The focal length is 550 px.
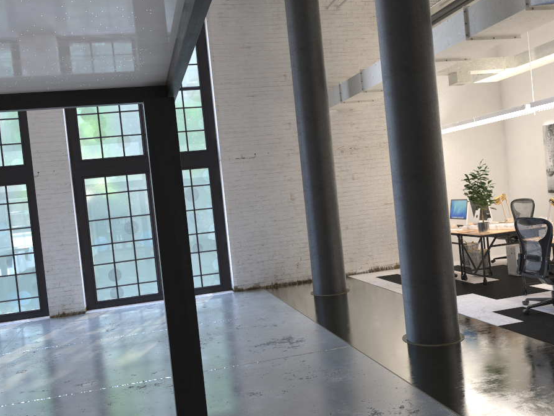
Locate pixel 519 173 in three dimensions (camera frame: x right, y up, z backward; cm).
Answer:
(458, 64, -1049)

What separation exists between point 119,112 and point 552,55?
665 cm

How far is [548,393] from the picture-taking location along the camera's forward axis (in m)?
4.02

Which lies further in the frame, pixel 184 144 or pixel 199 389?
pixel 184 144

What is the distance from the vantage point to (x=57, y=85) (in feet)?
8.88

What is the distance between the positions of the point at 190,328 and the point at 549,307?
16.8ft

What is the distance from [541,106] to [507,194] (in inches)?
140

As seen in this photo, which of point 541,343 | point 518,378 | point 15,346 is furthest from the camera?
point 15,346

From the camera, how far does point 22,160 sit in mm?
8921

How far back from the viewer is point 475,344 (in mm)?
5329

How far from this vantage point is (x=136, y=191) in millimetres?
9370

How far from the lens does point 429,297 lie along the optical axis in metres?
5.42

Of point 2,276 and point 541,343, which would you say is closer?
point 541,343

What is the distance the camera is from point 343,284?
28.0ft

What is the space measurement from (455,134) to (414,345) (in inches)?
241

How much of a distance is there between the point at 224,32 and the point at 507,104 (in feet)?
18.2

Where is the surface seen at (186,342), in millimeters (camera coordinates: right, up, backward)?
(-473, -703, -2861)

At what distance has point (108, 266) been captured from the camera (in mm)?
9259

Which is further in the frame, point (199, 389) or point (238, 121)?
point (238, 121)

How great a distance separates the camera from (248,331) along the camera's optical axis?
667 cm

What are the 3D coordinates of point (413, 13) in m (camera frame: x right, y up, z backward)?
(1.32, 1.87, -5.33)

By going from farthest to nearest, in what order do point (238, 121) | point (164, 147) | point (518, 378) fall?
point (238, 121) → point (518, 378) → point (164, 147)

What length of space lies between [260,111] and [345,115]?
159 cm
